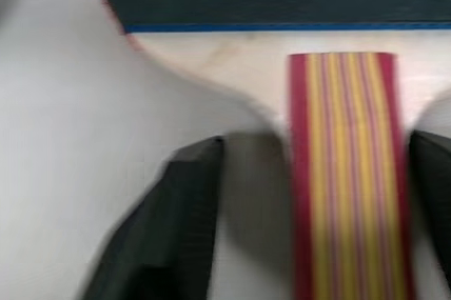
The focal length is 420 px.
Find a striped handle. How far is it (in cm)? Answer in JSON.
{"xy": [355, 290], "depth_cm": 8.0}
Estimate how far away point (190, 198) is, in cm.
7.3
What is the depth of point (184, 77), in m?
0.105
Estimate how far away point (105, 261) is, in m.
0.065
